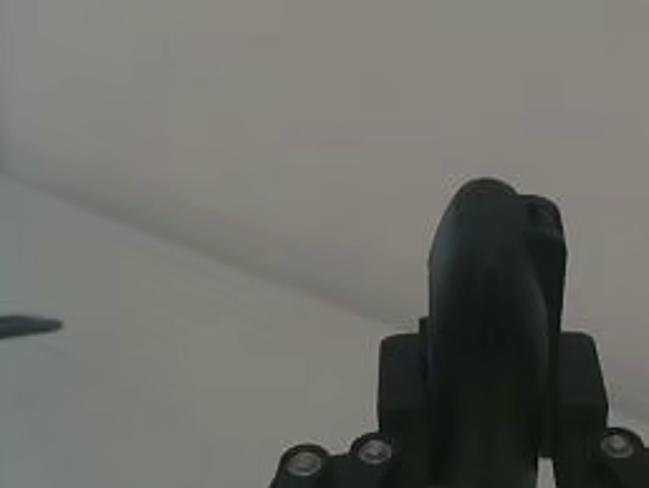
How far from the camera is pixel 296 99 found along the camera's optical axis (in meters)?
0.573

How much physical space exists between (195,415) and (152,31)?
0.289 m

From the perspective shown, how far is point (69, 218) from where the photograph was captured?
646 mm

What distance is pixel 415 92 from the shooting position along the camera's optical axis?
1.664 ft

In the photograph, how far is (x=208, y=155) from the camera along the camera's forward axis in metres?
0.650

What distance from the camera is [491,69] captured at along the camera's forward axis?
466 mm

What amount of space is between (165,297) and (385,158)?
0.140 metres

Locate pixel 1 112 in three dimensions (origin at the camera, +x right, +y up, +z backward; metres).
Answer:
(-0.262, 0.109, -0.838)

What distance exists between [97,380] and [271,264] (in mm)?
179

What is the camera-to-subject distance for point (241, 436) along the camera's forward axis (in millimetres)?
439

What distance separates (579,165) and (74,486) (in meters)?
0.257

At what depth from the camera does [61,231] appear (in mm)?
631

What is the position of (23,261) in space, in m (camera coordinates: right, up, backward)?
(-0.173, -0.009, -0.605)

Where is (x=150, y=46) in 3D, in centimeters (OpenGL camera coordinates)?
(-11.2, 12.8, -65.2)

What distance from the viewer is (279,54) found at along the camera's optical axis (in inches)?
22.40

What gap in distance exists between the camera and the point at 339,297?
60.6 centimetres
